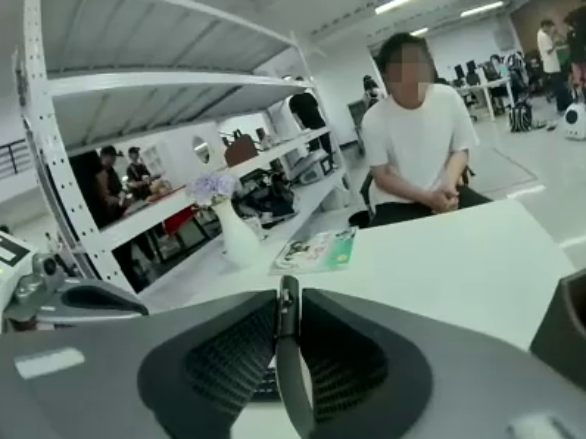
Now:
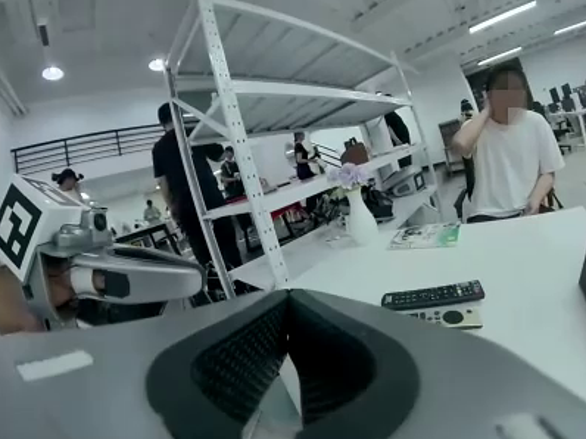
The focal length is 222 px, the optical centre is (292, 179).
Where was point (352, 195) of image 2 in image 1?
[219, 209]
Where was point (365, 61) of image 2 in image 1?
[262, 42]
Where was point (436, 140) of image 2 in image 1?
[344, 121]
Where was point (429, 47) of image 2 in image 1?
[335, 29]
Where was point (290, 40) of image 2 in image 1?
[161, 21]
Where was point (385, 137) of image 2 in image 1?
[288, 122]
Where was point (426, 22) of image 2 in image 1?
[331, 3]
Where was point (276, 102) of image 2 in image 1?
[131, 97]
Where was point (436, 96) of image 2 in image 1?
[344, 77]
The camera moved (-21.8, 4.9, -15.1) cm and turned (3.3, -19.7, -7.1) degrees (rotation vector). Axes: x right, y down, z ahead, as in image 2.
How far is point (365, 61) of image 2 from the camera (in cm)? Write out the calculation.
Same point in image 1: (262, 42)
Lens distortion: too large to triangulate
Depth ~ 173.4 cm
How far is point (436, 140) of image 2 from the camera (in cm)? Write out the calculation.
Same point in image 1: (344, 121)
Lens distortion: too large to triangulate
Depth ~ 478.4 cm
